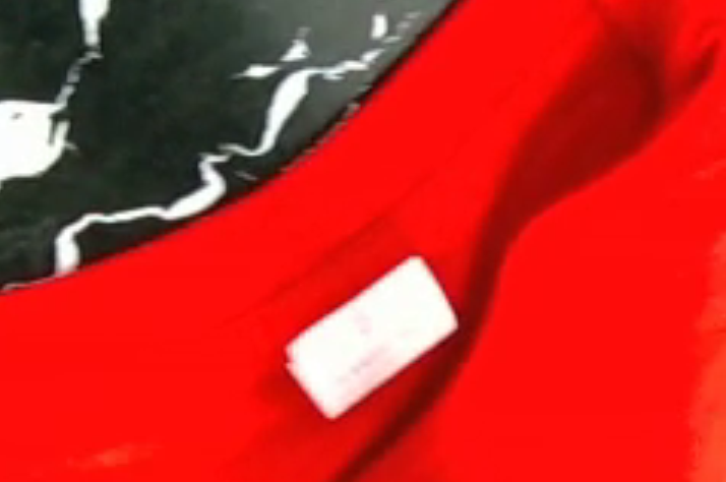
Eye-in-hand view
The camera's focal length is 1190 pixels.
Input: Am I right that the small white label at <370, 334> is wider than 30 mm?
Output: no
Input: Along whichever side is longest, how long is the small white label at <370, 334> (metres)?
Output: Maybe 0.028 m.
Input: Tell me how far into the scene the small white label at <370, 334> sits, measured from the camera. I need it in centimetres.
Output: Close to 19.6 cm.
